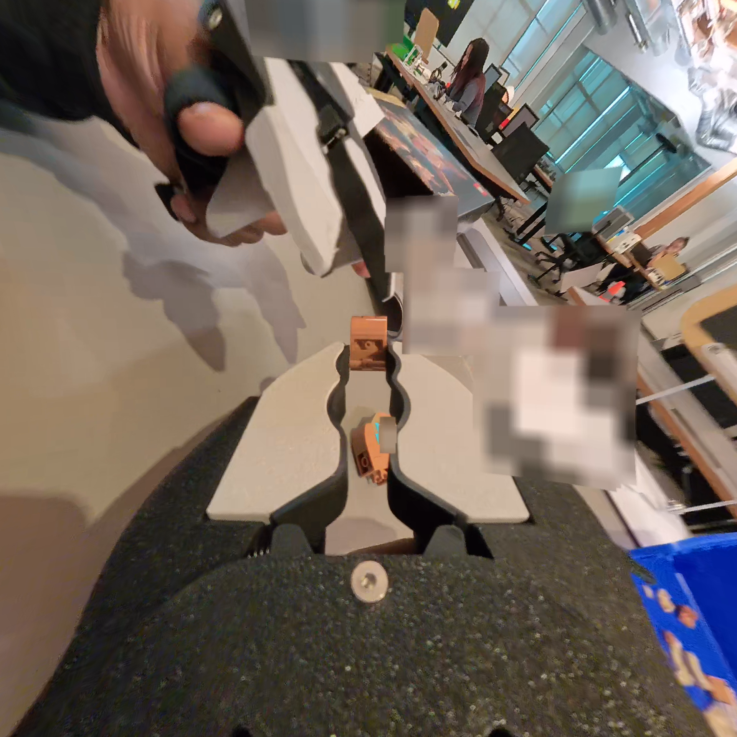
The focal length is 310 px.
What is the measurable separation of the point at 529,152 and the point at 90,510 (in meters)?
3.629

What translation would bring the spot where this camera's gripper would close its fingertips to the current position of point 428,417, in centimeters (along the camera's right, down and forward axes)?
(1.7, 2.3, -5.6)

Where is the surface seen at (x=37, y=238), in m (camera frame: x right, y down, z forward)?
(-0.191, -0.075, 0.179)

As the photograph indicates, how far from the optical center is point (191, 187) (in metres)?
0.151

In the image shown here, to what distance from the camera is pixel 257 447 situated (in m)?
0.077

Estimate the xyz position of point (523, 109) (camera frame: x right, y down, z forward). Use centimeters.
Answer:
(155.6, -259.5, 309.9)

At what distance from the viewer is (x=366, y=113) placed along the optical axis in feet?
1.181

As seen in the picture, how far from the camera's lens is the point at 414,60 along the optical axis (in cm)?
281.2

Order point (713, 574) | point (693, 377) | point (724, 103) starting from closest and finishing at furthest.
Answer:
point (713, 574), point (693, 377), point (724, 103)

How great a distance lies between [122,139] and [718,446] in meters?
2.214

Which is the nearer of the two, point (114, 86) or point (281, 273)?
point (114, 86)

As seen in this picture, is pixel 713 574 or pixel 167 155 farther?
pixel 713 574

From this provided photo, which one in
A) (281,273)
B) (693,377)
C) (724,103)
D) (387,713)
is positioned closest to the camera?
(387,713)

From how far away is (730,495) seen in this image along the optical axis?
1.117 meters

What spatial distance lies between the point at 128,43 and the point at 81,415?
0.171 m

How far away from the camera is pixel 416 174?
381mm

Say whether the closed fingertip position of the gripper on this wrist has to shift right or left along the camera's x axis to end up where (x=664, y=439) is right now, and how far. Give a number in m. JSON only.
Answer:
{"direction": "right", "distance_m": 1.459}

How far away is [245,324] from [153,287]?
0.194 feet

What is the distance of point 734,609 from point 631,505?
4.45 inches

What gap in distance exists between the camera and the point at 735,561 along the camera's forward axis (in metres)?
0.324

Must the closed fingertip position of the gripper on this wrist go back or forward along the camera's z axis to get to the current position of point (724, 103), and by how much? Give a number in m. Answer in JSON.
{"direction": "forward", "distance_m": 4.297}

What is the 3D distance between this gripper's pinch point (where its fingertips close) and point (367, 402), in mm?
112

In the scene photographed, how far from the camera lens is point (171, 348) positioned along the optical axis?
0.188 meters

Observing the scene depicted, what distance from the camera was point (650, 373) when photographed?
1478mm

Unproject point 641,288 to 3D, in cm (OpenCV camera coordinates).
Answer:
(413.5, -120.4, 467.4)
